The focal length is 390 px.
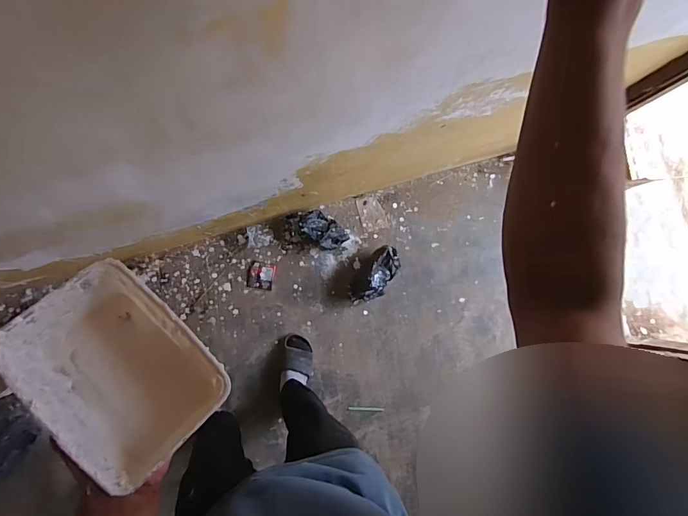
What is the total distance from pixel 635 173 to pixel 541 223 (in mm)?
1500

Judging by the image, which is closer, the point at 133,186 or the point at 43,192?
the point at 43,192

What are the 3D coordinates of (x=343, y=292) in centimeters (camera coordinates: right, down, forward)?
(-0.3, 12.5, 137.5)

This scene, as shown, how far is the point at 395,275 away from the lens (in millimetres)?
1411

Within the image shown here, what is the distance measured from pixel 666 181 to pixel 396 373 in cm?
136.2

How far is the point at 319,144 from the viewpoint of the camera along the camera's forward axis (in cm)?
81.4

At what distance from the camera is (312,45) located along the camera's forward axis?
1.548 feet

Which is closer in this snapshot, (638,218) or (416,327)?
(416,327)

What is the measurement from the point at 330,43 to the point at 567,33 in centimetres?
32.1

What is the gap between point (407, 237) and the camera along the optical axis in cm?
143.3

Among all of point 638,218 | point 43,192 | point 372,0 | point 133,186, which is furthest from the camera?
point 638,218

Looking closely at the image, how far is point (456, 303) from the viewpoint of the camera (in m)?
1.420

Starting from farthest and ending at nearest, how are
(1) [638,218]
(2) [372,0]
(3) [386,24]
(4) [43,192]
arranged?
(1) [638,218], (4) [43,192], (3) [386,24], (2) [372,0]

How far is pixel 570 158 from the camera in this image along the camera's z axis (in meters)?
0.269

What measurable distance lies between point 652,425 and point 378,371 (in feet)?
2.916

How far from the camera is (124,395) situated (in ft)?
1.215

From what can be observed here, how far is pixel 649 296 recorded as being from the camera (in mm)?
1585

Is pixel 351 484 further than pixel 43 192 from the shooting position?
No

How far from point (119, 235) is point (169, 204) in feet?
0.871

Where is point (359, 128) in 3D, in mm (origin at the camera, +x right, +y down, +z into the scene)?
(30, -263, 791)

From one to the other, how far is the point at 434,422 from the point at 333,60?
1.244 m

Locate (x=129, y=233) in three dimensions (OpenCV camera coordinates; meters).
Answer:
(-0.566, -0.064, 1.010)

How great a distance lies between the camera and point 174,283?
1.290 m
